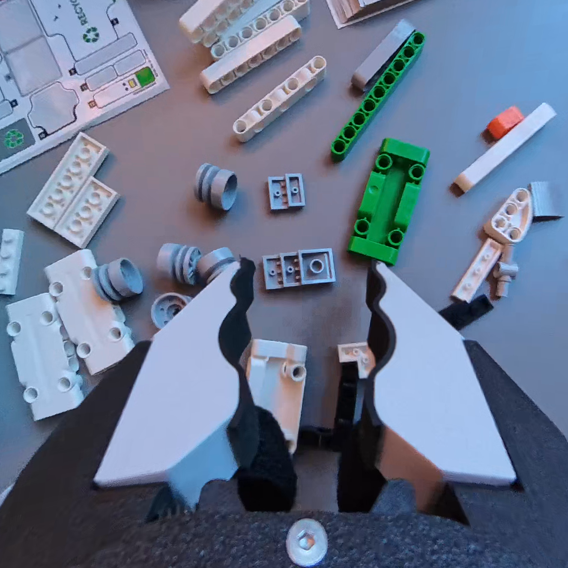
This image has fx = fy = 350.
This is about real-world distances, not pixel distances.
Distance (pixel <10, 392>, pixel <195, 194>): 5 inches
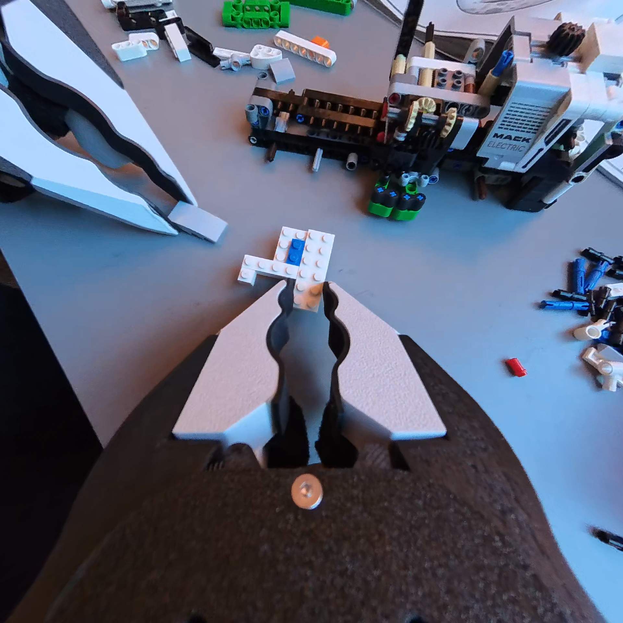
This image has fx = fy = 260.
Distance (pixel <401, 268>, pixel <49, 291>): 8 inches
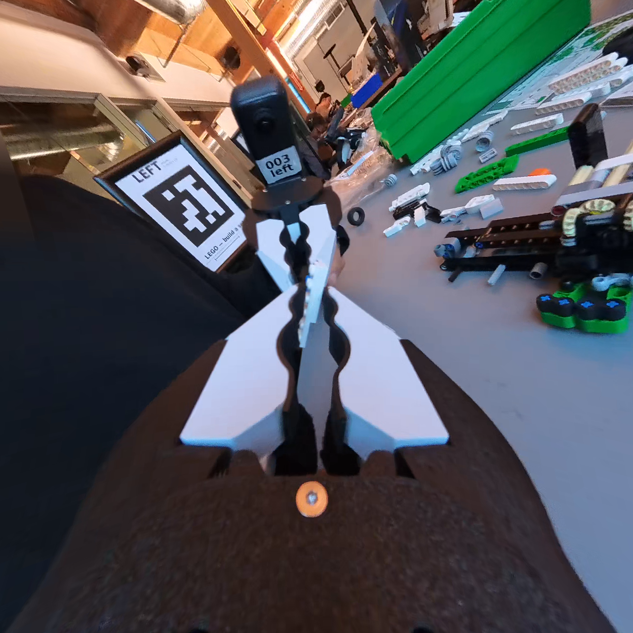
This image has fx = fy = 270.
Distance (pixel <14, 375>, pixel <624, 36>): 24 inches
